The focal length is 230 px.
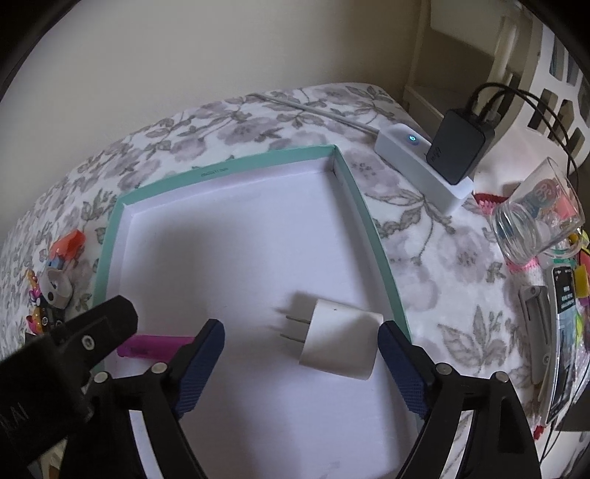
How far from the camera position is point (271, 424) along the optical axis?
0.392 feet

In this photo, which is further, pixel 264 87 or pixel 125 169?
pixel 264 87

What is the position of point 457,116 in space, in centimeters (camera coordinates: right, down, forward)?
(12.5, -11.4, 12.0)

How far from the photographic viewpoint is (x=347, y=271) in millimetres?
164

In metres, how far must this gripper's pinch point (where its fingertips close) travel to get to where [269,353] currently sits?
0.035

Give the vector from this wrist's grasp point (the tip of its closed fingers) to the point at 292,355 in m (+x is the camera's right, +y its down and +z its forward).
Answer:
(-0.005, 0.027, 0.011)

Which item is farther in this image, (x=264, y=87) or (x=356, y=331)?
(x=264, y=87)

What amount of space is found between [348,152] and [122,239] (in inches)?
10.08

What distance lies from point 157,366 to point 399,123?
29.7cm

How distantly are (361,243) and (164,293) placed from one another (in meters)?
0.163

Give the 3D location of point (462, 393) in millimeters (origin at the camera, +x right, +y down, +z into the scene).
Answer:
(54, 44, 50)

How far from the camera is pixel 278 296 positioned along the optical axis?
158mm

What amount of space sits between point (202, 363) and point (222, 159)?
0.716 ft

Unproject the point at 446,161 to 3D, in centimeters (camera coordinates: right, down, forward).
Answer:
(13.2, -8.8, 15.8)

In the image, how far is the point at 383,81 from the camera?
328 millimetres

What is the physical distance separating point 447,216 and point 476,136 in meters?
0.089

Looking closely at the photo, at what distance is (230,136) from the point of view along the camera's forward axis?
0.247 meters

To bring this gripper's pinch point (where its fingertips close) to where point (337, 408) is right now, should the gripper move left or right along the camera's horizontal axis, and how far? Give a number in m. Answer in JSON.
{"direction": "right", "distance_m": 0.024}

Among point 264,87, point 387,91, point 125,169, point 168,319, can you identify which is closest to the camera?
point 168,319

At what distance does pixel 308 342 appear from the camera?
118 mm

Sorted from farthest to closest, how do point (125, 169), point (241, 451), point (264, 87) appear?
1. point (264, 87)
2. point (125, 169)
3. point (241, 451)

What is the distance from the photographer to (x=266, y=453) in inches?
4.31

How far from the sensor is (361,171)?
8.32 inches

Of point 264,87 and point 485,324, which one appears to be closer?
point 485,324

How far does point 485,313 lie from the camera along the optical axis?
143 millimetres

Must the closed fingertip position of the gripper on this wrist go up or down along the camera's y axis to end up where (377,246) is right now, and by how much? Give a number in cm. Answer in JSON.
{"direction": "up", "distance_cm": 4.5}

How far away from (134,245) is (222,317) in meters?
0.125
